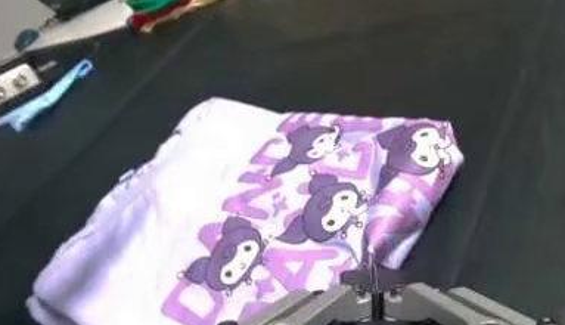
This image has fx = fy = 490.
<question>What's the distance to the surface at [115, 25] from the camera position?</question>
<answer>114.1 cm</answer>
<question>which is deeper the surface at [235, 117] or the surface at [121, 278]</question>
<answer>the surface at [235, 117]</answer>
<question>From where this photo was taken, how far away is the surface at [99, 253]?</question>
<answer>31.3 cm</answer>
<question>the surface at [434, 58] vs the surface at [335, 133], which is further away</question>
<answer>the surface at [434, 58]</answer>
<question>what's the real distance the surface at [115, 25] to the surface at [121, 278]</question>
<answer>96.1 cm</answer>
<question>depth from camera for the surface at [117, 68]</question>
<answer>83.9 cm</answer>
